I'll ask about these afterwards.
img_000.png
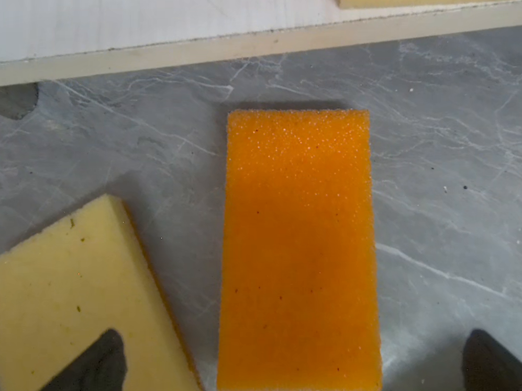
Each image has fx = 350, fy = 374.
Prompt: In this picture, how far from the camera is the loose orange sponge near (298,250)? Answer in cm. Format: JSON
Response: {"answer_cm": 15.9}

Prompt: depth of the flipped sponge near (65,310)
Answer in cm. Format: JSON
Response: {"answer_cm": 16.8}

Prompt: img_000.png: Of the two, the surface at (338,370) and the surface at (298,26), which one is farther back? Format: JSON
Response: {"answer": "surface at (338,370)"}

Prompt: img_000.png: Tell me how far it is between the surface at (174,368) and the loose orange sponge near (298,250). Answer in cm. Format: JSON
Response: {"answer_cm": 6.9}

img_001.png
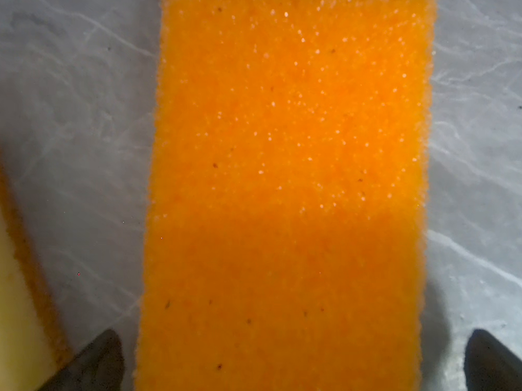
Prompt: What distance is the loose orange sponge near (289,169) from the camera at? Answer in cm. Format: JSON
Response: {"answer_cm": 8.5}

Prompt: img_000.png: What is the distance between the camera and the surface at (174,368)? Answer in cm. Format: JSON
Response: {"answer_cm": 16.3}

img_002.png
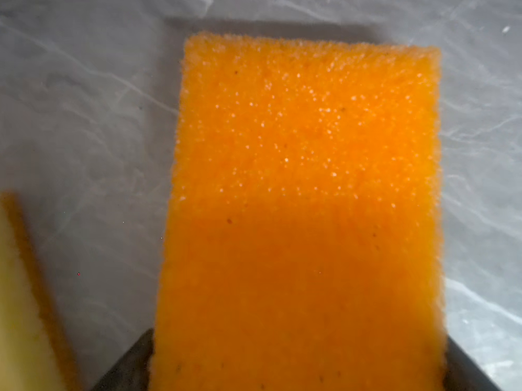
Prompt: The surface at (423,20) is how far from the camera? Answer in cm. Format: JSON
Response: {"answer_cm": 10.7}

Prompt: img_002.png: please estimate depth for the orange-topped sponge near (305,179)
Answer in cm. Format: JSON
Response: {"answer_cm": 9.2}

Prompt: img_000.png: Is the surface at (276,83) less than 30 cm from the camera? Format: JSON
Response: {"answer": true}

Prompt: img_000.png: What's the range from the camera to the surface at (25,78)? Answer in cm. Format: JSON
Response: {"answer_cm": 15.0}

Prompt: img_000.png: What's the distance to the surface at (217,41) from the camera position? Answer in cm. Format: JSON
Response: {"answer_cm": 13.1}

